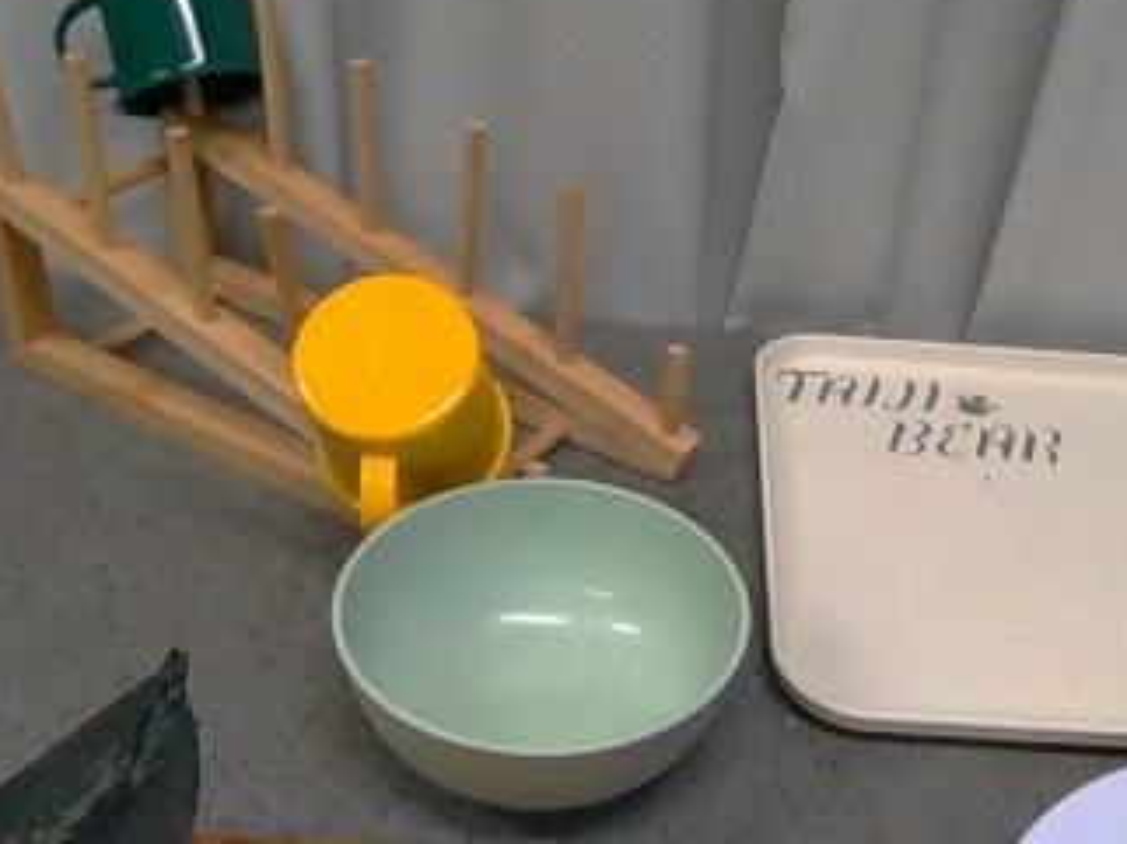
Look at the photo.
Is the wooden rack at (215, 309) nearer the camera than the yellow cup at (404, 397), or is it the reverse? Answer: The yellow cup
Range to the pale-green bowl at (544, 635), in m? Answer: 0.517 meters
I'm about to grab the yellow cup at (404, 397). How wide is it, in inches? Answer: 2.5 inches
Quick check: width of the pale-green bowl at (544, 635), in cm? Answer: 13.2 centimeters
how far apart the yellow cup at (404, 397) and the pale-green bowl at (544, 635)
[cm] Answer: 10.2 centimeters
